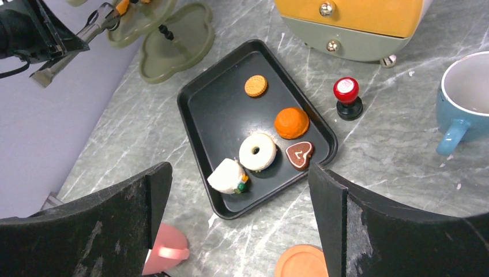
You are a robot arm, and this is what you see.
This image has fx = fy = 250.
**Question:** How wide is the round cookie @ 257,83, so I know how far to open the claw?
**Answer:** roughly 5.0 cm

**Question:** What's the z-distance of the brown heart cookie @ 299,151 from the camera?
**Answer:** roughly 42.4 cm

**Question:** what depth is the round cookie @ 257,83 at
**Answer:** roughly 51.9 cm

**Question:** Is the orange pastry @ 292,118 more than 3 cm in width?
**Answer:** yes

**Question:** Say the depth of the blue cup @ 459,96.
**Answer:** roughly 31.8 cm

